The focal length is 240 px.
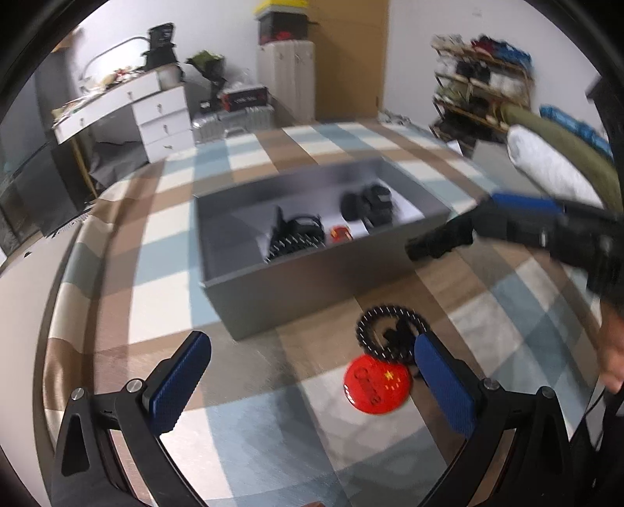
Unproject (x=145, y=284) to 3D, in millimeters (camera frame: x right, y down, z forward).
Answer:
(-157, 17, 188)

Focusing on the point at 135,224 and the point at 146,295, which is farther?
the point at 135,224

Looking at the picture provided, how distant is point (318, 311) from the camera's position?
17.3cm

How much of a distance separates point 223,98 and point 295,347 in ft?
4.57

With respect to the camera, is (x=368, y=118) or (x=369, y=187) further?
(x=368, y=118)

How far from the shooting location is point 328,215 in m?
0.23

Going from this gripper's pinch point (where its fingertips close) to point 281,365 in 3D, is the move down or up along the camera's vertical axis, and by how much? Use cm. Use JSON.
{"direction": "down", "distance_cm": 3.0}

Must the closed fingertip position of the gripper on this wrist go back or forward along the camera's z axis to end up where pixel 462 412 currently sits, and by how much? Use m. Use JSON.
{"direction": "back", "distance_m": 0.073}

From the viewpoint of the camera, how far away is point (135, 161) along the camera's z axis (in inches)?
46.19

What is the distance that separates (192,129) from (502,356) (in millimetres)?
1444

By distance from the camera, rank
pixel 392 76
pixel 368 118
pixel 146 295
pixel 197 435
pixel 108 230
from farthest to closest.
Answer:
pixel 368 118, pixel 392 76, pixel 108 230, pixel 146 295, pixel 197 435

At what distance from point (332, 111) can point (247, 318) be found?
223.8 cm

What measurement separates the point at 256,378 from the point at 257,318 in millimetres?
40

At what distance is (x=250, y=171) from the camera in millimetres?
327

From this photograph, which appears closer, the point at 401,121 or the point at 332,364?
the point at 332,364

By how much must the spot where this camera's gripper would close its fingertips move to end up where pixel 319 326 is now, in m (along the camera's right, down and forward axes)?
(0.006, 0.007, 0.036)

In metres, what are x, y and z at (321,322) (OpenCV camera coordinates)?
(0.007, 0.040, 0.169)

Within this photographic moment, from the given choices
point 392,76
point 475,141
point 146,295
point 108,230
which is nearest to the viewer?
point 146,295

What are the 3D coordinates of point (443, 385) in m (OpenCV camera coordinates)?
(0.050, 0.046, 0.074)

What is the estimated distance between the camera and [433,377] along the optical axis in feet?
0.27

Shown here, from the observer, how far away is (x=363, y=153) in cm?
37.4

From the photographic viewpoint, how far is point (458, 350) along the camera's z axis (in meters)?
0.15

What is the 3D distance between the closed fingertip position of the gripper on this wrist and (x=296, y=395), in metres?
0.05

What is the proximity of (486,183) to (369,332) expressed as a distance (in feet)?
1.28

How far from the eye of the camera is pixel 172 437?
0.348 ft

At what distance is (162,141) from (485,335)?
170.4cm

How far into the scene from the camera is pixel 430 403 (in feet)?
0.41
